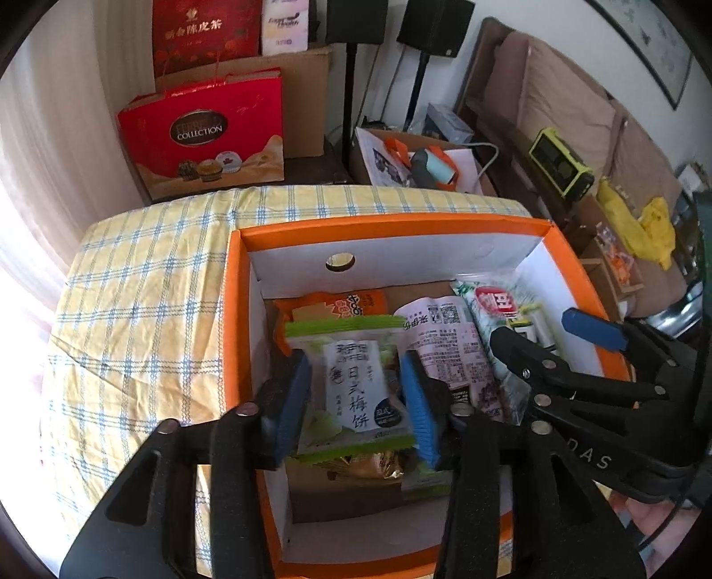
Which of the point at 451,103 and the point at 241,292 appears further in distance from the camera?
the point at 451,103

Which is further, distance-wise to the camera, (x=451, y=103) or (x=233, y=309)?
(x=451, y=103)

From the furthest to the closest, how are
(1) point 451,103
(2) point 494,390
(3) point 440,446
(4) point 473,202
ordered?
(1) point 451,103 → (4) point 473,202 → (2) point 494,390 → (3) point 440,446

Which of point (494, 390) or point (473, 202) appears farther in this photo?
point (473, 202)

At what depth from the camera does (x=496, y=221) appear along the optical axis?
0.17 m

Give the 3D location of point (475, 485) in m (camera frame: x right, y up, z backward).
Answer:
(0.027, -0.044, -0.045)

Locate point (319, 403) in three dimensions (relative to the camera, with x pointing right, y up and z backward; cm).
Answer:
(-1.6, -5.3, -11.8)

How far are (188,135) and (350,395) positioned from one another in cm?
50.5

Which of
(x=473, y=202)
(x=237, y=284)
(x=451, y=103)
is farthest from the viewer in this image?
(x=451, y=103)

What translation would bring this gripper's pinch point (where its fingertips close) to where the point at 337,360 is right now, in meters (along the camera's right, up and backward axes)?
(-0.008, -0.001, -0.004)

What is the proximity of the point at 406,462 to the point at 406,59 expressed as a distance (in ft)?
3.17

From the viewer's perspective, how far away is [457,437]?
65 millimetres

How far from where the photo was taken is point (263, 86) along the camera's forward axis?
34.2cm

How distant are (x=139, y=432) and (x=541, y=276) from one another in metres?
0.34

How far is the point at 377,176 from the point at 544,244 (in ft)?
1.25

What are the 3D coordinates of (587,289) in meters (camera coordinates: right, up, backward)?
(0.176, -0.001, -0.152)

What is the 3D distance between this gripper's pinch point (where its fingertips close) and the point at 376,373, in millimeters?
14

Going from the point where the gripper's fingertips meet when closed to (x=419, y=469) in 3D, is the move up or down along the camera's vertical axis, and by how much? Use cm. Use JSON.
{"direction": "down", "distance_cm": 6.9}

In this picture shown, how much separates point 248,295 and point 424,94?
95.7cm

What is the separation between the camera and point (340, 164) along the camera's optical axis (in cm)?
58.0

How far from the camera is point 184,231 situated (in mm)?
217

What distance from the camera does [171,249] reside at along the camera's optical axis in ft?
0.68

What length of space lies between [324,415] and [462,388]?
0.08m

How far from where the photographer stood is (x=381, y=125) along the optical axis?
759 millimetres

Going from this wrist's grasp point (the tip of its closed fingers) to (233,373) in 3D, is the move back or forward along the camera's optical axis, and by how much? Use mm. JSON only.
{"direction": "back", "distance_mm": 34}

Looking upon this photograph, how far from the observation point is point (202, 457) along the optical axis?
59 mm

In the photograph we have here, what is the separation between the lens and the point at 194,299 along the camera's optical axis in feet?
0.61
